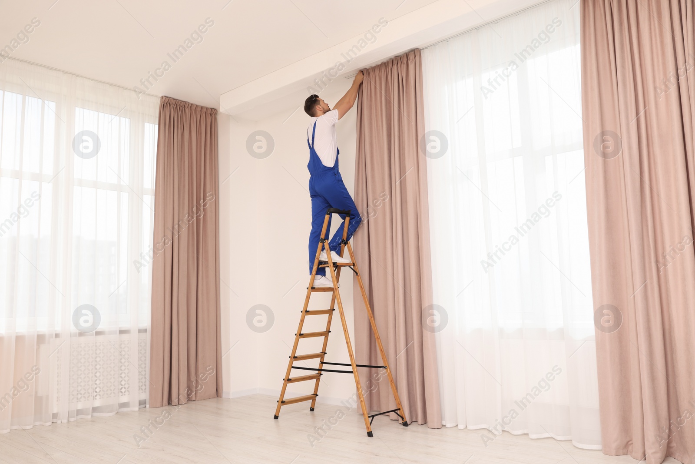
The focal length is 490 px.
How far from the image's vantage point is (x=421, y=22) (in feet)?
11.0

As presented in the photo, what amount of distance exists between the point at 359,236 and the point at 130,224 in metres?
2.06

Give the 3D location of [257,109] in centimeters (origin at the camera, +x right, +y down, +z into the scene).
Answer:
(-87, -118, 470)

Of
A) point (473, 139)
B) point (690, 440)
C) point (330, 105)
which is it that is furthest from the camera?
point (330, 105)

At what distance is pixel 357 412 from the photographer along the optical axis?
145 inches

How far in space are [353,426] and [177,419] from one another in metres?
1.39

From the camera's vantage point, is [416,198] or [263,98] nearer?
[416,198]

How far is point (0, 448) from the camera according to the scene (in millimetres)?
2984

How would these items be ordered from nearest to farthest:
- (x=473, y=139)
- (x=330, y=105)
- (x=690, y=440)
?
1. (x=690, y=440)
2. (x=473, y=139)
3. (x=330, y=105)

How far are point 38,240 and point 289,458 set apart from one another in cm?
263

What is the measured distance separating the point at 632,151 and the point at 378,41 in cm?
188

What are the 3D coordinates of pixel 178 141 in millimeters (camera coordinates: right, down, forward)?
(-1608, -855, 4625)

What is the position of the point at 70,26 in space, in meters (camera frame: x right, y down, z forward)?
(-1.94, -1.43, 3.40)

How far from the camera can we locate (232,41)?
3736 mm

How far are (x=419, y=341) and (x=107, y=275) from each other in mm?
2661

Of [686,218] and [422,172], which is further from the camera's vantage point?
[422,172]

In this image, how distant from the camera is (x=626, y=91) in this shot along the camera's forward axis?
2.68m

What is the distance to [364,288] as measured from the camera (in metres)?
3.73

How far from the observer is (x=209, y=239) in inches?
186

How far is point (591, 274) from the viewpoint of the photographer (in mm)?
2713

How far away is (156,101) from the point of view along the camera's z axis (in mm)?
4594

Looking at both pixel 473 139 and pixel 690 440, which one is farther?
pixel 473 139

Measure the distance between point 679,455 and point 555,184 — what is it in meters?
1.54
